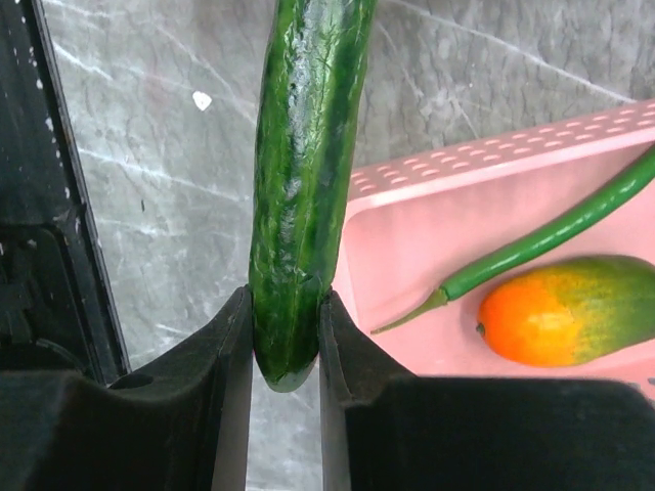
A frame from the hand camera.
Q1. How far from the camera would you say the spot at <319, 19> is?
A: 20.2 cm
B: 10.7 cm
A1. B

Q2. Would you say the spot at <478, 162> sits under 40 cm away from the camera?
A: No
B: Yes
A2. B

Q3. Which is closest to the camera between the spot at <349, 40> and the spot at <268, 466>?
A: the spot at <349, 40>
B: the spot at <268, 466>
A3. A

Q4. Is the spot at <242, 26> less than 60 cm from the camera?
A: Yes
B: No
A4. A

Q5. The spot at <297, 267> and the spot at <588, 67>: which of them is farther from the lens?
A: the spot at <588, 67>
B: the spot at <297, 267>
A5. A

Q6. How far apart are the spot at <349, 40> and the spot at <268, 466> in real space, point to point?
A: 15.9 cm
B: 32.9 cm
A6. B

